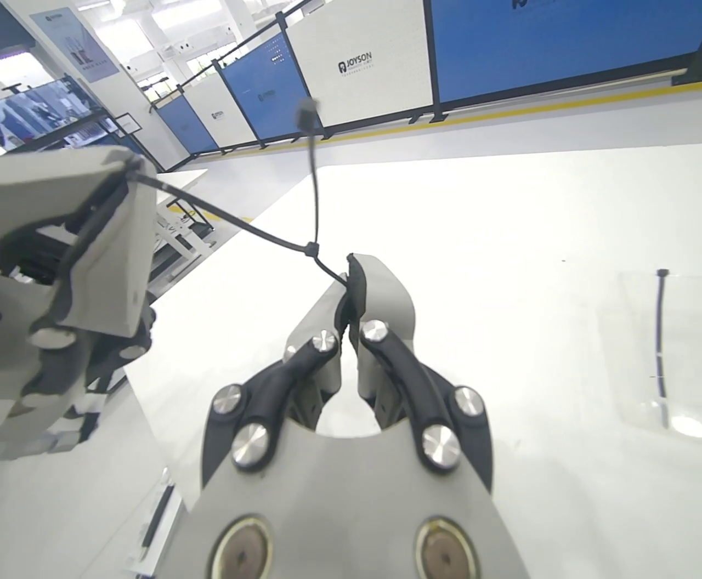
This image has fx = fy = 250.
Operator: Need to know the nearer one: point <609, 222> or point <295, 387>.
Robot: Point <295, 387>.
Operator: Which is more close to camera, point <630, 212> or point <113, 15>?
Robot: Point <630, 212>.
Operator: Find the depth of point <331, 485>. Give it in inches.
Robot: Approx. 2.1 inches.
